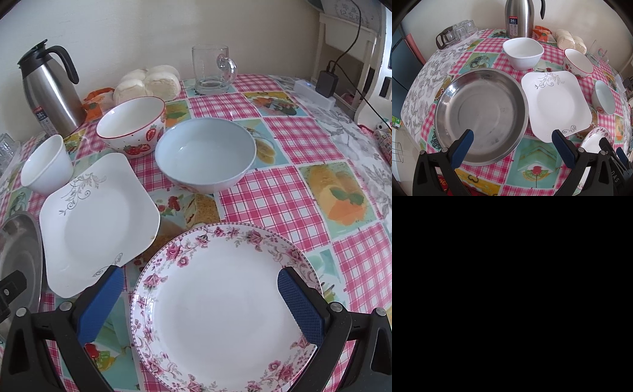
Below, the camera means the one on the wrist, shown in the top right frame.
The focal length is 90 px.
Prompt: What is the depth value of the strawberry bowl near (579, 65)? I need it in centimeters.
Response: The distance from the camera to the strawberry bowl near (579, 65) is 25.3 centimeters.

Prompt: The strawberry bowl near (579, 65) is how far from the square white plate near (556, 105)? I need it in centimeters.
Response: A straight line from the square white plate near (556, 105) to the strawberry bowl near (579, 65) would be 20.6 centimeters long.

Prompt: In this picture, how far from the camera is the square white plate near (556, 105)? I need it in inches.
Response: The camera is separated from the square white plate near (556, 105) by 8.3 inches.

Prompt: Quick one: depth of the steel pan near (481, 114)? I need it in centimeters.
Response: The z-distance from the camera to the steel pan near (481, 114) is 21.3 centimeters.

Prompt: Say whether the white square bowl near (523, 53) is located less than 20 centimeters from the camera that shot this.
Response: No

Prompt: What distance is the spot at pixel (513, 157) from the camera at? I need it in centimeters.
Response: The spot at pixel (513, 157) sits 17.3 centimeters from the camera.

